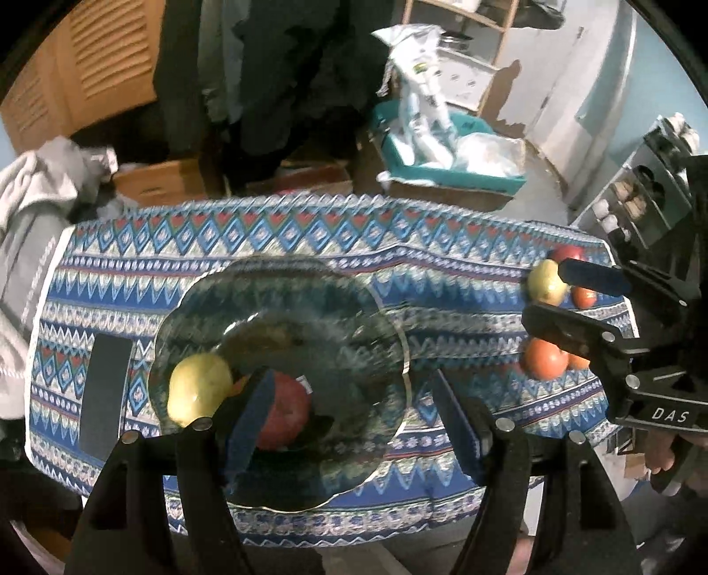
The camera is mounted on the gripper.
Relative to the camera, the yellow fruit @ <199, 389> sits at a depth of 0.193 metres.
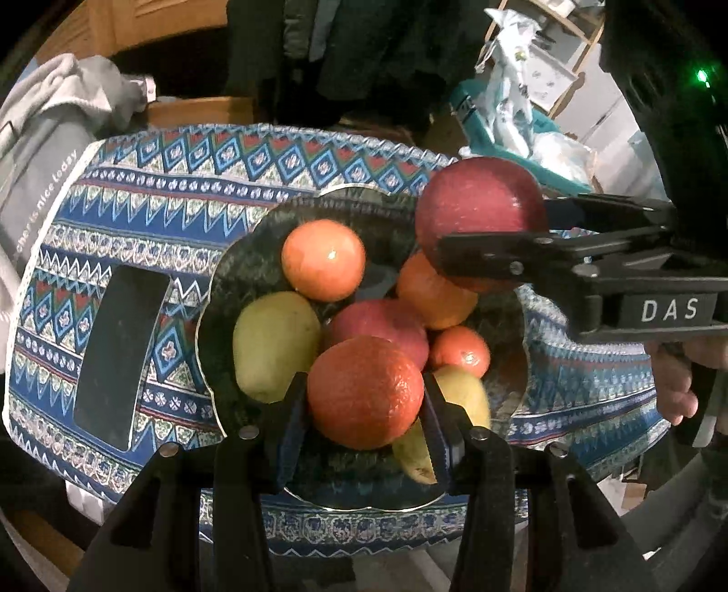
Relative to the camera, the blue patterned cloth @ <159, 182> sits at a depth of 0.217 metres.
